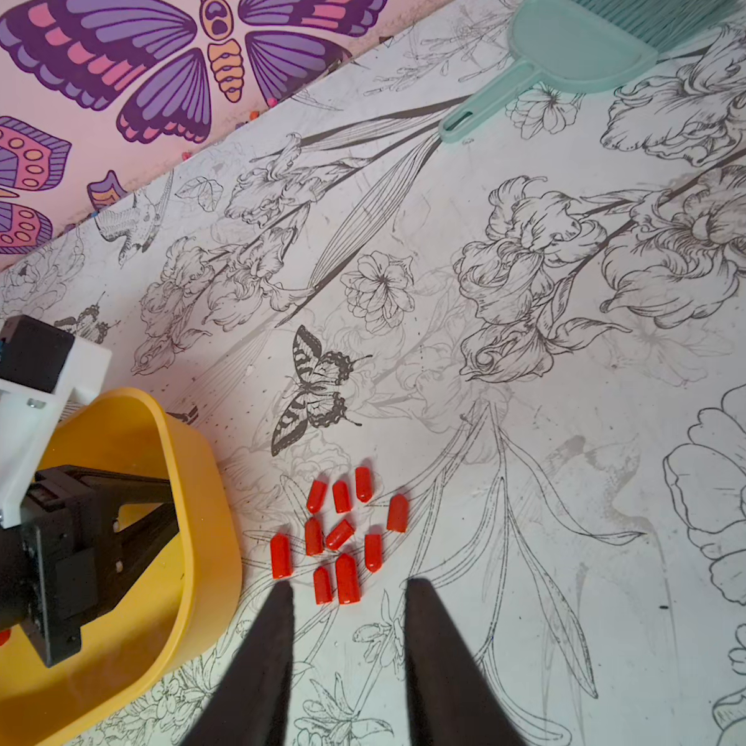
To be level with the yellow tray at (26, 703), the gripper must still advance 98 millimeters.
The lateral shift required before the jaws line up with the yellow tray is 226 millimeters to the left.
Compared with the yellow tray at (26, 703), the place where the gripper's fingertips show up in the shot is higher.
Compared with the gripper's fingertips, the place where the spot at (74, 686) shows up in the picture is lower.
